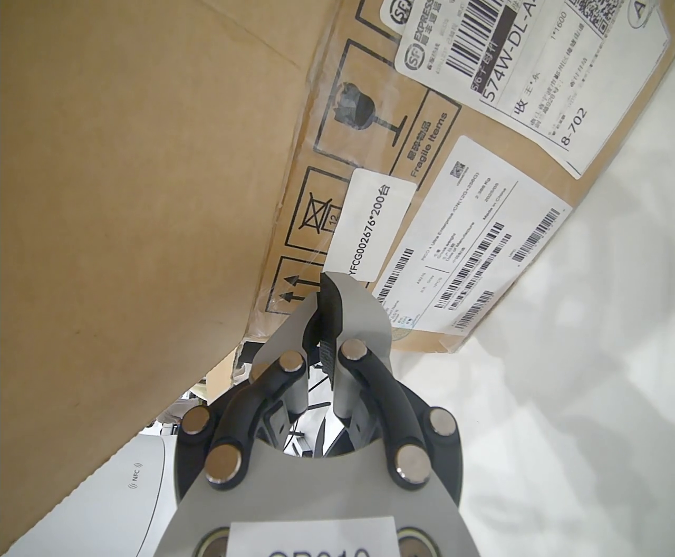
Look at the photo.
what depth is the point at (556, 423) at 0.130 m
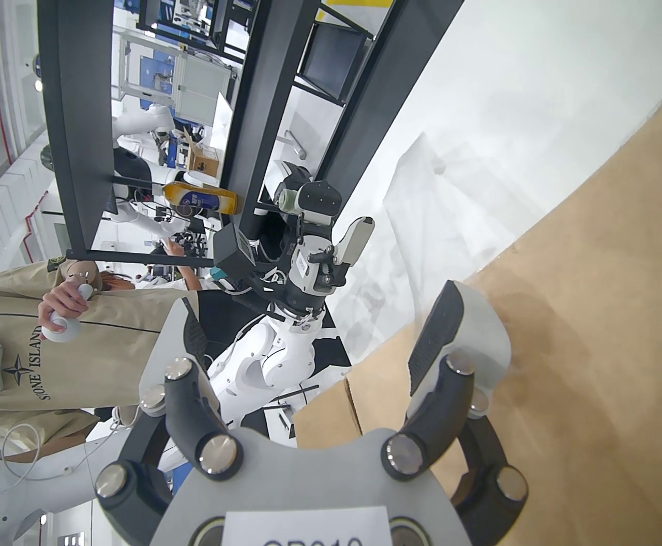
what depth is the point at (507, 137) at 0.257 m
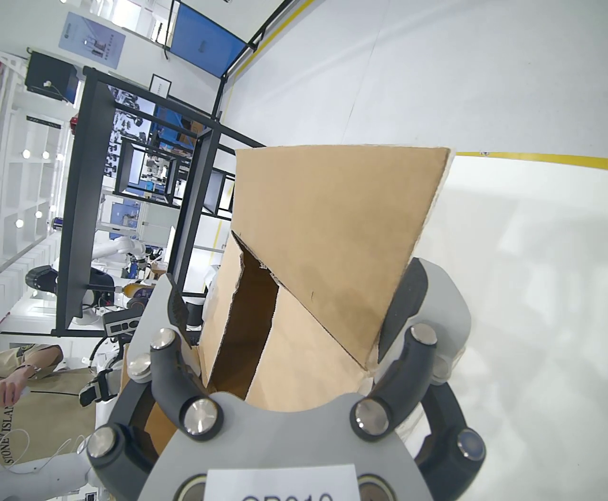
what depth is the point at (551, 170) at 0.206 m
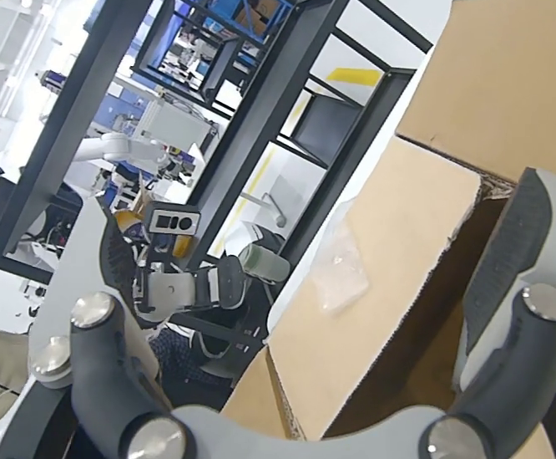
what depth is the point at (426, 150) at 0.284 m
